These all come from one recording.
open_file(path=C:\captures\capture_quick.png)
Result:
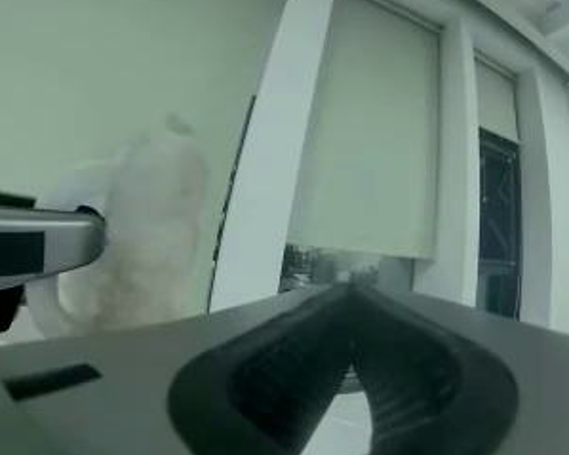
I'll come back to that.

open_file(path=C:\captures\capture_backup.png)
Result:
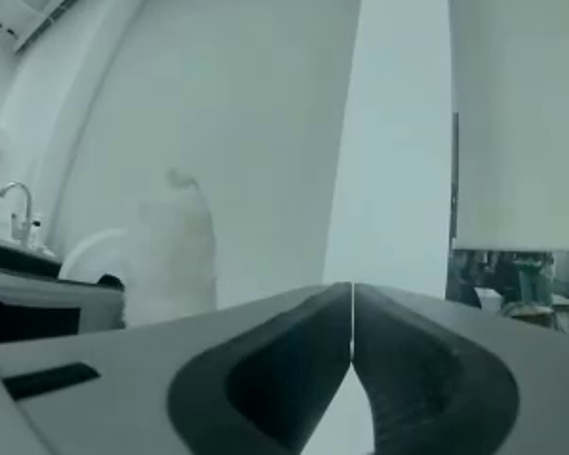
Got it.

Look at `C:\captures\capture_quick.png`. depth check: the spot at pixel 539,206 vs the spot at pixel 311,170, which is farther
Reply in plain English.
The spot at pixel 539,206 is further away.
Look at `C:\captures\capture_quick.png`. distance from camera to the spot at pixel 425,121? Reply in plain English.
Its depth is about 132.8 cm.
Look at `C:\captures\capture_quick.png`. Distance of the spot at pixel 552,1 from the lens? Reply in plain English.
It's 96.9 cm away.
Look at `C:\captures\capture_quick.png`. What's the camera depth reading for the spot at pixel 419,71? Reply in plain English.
132.7 cm from the camera.
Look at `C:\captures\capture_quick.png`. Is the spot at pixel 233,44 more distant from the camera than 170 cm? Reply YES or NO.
NO.
